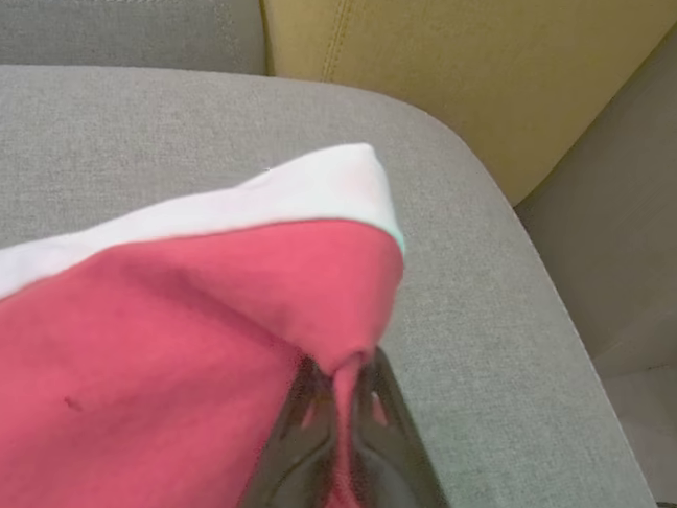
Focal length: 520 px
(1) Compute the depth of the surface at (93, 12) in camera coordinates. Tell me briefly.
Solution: Around 0.359 m.
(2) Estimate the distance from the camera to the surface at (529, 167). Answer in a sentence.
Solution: It's about 0.517 m away.
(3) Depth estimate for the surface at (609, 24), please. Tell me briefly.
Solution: 0.395 m, roughly.
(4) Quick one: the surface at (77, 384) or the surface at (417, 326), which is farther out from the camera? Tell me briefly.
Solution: The surface at (417, 326), by depth.
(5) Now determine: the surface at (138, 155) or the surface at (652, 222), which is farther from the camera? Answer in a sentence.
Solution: My answer is the surface at (652, 222).
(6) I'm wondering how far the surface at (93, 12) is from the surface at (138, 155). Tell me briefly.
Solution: Close to 0.178 m.
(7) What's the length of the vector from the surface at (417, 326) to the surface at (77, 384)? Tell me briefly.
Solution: roughly 0.134 m
